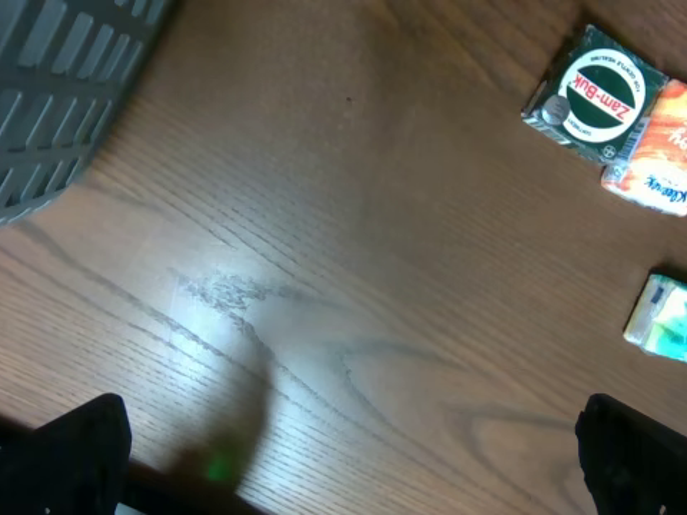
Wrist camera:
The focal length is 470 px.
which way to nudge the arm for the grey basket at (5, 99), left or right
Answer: left
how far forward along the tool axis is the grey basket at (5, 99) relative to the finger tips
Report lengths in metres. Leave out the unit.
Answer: 0.110
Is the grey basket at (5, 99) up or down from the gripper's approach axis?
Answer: up
